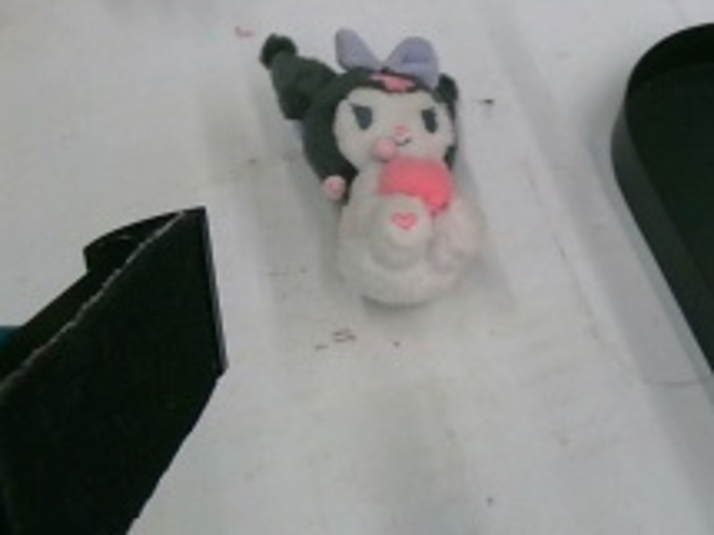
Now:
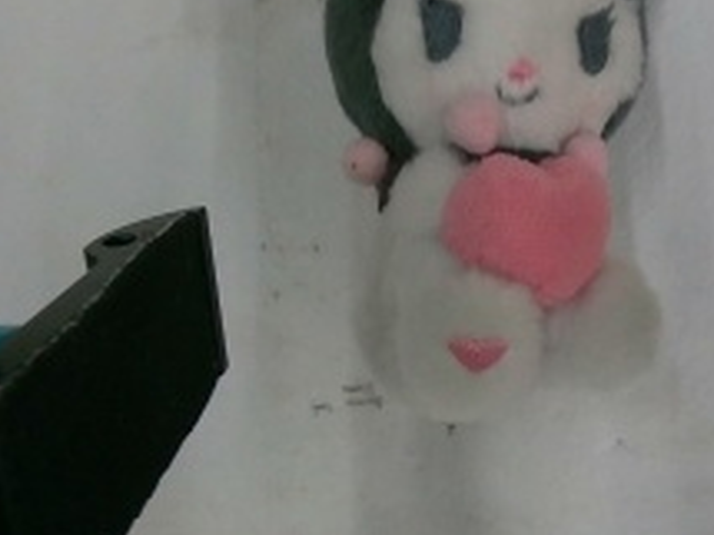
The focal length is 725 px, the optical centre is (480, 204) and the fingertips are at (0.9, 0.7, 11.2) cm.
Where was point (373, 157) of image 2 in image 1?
[338, 181]
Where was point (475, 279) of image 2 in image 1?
[397, 195]
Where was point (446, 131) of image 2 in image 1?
[373, 154]
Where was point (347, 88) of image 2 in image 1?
[321, 156]
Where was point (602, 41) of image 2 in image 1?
[433, 120]
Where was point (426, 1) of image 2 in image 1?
[355, 108]
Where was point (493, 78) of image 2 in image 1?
[389, 133]
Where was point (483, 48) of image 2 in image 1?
[383, 122]
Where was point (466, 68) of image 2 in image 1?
[377, 130]
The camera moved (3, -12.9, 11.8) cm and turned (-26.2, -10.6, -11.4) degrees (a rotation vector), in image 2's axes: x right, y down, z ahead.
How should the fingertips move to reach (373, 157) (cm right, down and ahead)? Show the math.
Same point in image 1: (338, 181)
Lens distortion: small
With the camera's turn undone = (338, 181) rotated by (26.2, 10.6, 11.4) degrees = (510, -195)
Shift in y = -195 - 157 = -352 px
Pixels from centre = -195 - 204 = -399 px
Depth = (focal length * move down - pixels from centre * move ahead) / shift = (725 * (-12.9) - (-399) * 11.8) / (-352) = (-9352.5 - (-4708.2)) / (-352) = -4644.3 / (-352) = 13.2 cm
Right of the camera = (x - centre x) * depth / focal length = (373 - 480) * 13.2 / 725 = -1.9 cm
Down from the camera = (y - centre y) * depth / focal length = (157 - 204) * 13.2 / 725 = -0.9 cm
From the fingertips = (right, down, depth) - fingertips = (-1.9, -0.9, 13.2) - (0.9, 0.7, 11.2) = (-2.8, -1.6, 2.0) cm
Between the fingers? no
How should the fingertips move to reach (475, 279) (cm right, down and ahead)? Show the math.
Same point in image 1: (397, 195)
Lens distortion: small
With the camera's turn undone = (397, 195) rotated by (26.2, 10.6, 11.4) degrees = (571, -167)
Shift in y = -167 - 279 = -446 px
Pixels from centre = -167 - 204 = -371 px
Depth = (focal length * move down - pixels from centre * move ahead) / shift = (725 * (-12.9) - (-371) * 11.8) / (-446) = (-9352.5 - (-4377.8)) / (-446) = -4974.7 / (-446) = 11.2 cm
Right of the camera = (x - centre x) * depth / focal length = (475 - 480) * 11.2 / 725 = -0.1 cm
Down from the camera = (y - centre y) * depth / focal length = (279 - 204) * 11.2 / 725 = 1.2 cm
From the fingertips = (right, down, depth) - fingertips = (-0.1, 1.2, 11.2) - (0.9, 0.7, 11.2) = (-1.0, 0.5, 0.0) cm
Between the fingers? yes
